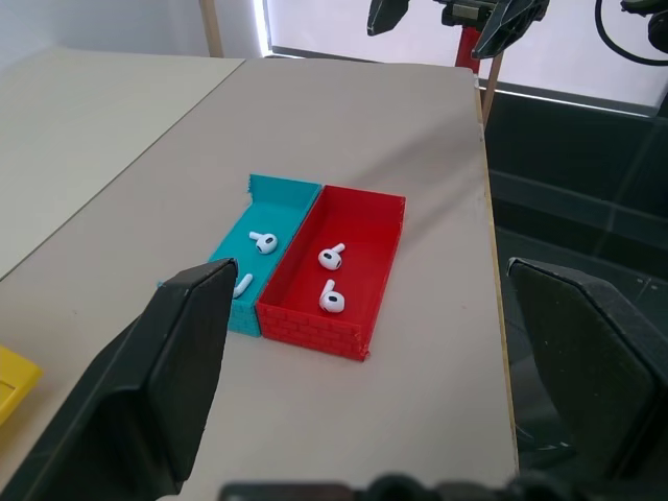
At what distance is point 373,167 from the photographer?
16.40 inches

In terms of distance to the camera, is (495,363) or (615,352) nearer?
(615,352)

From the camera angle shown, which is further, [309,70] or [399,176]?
[309,70]

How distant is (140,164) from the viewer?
431 mm

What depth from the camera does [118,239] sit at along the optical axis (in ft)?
1.130

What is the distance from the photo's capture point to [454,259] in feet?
1.043

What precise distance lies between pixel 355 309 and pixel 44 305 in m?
0.222

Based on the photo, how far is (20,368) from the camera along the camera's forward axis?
0.746ft

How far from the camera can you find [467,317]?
278mm

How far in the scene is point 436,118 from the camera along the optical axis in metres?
0.493

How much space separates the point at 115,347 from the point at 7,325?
0.936 feet

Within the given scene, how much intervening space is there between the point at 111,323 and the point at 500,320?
264mm

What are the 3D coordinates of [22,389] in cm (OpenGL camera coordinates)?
(-17.1, -7.5, -22.2)

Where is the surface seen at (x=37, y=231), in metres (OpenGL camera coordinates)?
(-0.257, 0.019, -0.351)

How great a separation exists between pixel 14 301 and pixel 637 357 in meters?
0.363

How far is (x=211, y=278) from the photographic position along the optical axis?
8.5 cm

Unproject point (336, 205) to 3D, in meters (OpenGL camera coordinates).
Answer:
(0.002, 0.041, -0.358)

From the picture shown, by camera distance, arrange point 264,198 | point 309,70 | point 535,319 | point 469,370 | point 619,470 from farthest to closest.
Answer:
point 309,70, point 264,198, point 469,370, point 535,319, point 619,470

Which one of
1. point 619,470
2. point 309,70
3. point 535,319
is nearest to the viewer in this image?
point 619,470

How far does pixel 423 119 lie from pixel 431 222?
0.198 meters

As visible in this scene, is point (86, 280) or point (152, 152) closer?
point (86, 280)

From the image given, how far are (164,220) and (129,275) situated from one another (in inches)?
2.61

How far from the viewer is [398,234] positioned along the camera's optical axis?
0.338 metres
